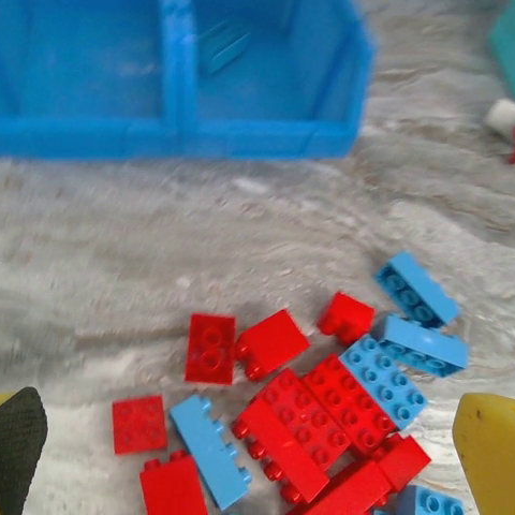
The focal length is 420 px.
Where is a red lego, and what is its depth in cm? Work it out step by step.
Location: (210, 333)
Endpoints: (208, 382), (214, 315)
Span in pixels = √((214 - 208)² + (382 - 315)²) = 67 px
Actual span ≈ 4.5 cm
Depth = focal length × actual span / span in pixels = 420 × 4.5 / 67 = 28.2 cm
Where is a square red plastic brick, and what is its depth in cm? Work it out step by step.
Location: (140, 431)
Endpoints: (135, 399), (141, 451)
Span in pixels = √((141 - 135)² + (451 - 399)²) = 52 px
Actual span ≈ 3.1 cm
Depth = focal length × actual span / span in pixels = 420 × 3.1 / 52 = 25.0 cm
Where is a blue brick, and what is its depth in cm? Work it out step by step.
Location: (225, 480)
Endpoints: (194, 460), (225, 443)
Span in pixels = √((225 - 194)² + (460 - 443)²) = 35 px
Actual span ≈ 2.0 cm
Depth = focal length × actual span / span in pixels = 420 × 2.0 / 35 = 24.0 cm
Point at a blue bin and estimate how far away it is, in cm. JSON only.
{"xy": [63, 79], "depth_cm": 40.6}
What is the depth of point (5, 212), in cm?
33.4
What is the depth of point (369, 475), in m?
0.255
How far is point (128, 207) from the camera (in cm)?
35.4
